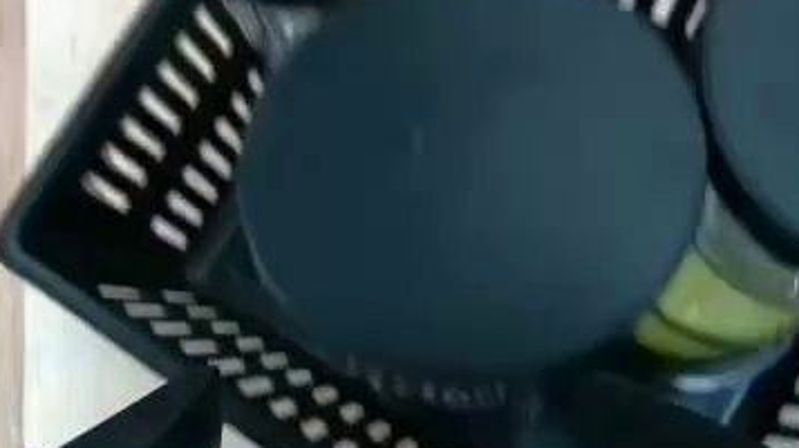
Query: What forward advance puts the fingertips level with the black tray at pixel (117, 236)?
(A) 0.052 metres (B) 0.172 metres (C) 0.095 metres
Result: A
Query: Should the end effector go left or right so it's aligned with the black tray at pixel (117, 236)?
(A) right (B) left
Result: B
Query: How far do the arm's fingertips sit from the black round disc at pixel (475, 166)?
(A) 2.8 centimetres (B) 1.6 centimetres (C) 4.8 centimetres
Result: C
